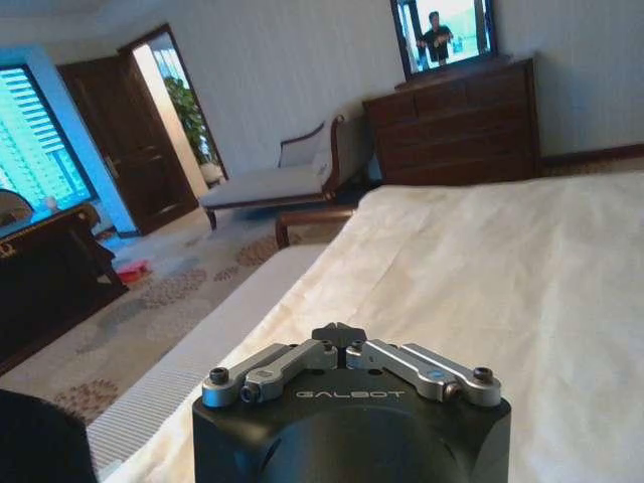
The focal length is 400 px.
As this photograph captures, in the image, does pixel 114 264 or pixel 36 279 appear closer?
pixel 36 279

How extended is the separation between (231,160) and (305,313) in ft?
12.801

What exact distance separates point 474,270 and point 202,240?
3.379 m

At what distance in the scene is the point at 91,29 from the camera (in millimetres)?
4386

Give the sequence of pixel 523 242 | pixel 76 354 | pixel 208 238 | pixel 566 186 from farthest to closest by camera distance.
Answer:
pixel 208 238 > pixel 76 354 > pixel 566 186 > pixel 523 242

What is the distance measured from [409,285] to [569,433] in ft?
1.575

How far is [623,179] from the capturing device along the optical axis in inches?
47.17

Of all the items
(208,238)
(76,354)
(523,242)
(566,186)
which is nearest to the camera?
(523,242)

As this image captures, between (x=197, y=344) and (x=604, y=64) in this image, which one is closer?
(x=197, y=344)

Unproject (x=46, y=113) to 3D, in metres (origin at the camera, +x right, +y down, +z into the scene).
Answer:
(-3.127, -1.502, 4.473)

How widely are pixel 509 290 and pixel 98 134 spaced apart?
4739 millimetres

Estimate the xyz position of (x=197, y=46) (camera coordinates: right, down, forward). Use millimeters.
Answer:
(-1261, -2050, 4064)

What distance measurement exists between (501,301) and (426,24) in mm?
2810

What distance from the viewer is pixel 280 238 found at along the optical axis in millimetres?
1968

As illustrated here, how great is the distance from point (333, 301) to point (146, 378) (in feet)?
2.335

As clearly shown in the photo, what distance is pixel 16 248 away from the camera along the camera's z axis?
2581 mm

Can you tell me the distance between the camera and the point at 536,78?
282.3 centimetres

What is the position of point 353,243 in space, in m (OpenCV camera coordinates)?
(0.115, -0.003, 1.313)

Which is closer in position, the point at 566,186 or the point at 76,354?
the point at 566,186

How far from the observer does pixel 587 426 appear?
53.6 cm

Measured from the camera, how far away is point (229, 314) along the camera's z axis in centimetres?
150.5

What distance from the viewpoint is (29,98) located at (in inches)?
170.80

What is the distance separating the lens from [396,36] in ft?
10.174
